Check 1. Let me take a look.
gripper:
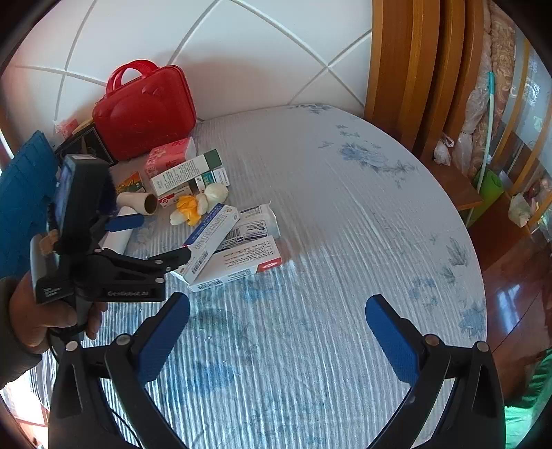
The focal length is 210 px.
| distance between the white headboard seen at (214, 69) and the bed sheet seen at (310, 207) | 0.55 m |
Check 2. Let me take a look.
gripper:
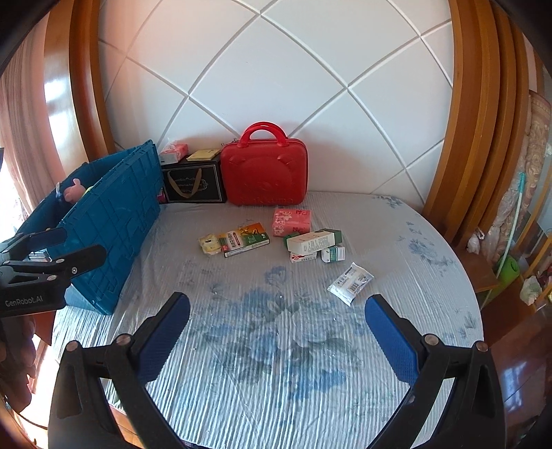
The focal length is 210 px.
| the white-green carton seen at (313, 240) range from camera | 0.55 m |
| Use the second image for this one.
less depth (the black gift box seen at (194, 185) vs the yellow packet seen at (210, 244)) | the yellow packet |
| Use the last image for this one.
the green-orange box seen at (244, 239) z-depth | 0.64 m |
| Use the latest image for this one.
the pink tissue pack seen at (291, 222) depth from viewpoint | 0.65 m |
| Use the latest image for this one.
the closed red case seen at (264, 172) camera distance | 0.68 m |
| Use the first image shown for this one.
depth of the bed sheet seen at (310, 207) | 0.36 m |
